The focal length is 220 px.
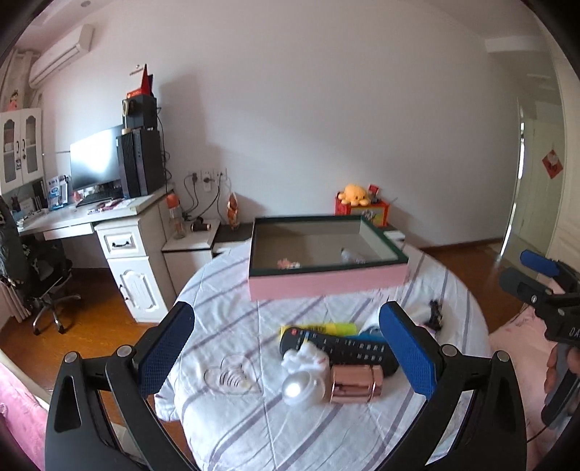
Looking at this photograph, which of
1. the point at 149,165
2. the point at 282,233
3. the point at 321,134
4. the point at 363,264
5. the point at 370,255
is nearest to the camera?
the point at 363,264

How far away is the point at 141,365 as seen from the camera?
0.182 ft

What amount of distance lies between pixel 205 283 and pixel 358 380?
0.309 meters

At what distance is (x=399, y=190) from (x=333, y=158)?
610mm

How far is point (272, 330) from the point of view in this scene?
295 mm

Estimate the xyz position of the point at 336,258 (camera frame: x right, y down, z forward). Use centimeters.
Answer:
(11.0, 4.3, 46.4)

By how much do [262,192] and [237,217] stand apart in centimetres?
23.3

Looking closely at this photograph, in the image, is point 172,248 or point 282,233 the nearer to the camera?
point 282,233

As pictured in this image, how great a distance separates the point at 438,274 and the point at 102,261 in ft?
7.387

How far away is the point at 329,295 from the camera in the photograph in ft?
1.195

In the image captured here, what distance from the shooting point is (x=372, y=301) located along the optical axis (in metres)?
0.342

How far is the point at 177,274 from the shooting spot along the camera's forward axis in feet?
3.912

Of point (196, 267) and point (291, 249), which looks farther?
point (196, 267)

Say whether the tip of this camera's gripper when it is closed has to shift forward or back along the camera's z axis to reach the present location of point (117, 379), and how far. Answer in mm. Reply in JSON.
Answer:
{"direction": "back", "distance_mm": 86}

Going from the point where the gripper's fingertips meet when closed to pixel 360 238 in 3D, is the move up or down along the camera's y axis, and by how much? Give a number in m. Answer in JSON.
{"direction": "up", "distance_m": 0.036}

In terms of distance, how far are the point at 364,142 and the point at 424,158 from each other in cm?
58.5

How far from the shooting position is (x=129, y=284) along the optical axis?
1003mm

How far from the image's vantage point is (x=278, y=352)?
259 millimetres

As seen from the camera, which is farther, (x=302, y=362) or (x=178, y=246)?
(x=178, y=246)

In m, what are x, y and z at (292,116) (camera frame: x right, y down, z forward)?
(0.050, -0.780, 1.272)

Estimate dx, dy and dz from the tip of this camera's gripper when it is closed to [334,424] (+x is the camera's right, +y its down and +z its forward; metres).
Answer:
(0.050, 0.152, 0.033)

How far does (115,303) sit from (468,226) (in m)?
3.349

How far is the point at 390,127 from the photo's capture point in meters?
1.360

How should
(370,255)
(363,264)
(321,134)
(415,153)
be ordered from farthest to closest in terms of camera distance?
(415,153), (321,134), (370,255), (363,264)

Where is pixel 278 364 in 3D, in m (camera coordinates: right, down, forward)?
(-0.007, 0.153, 0.241)

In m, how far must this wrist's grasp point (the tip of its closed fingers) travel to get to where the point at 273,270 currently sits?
0.210

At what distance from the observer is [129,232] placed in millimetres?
882
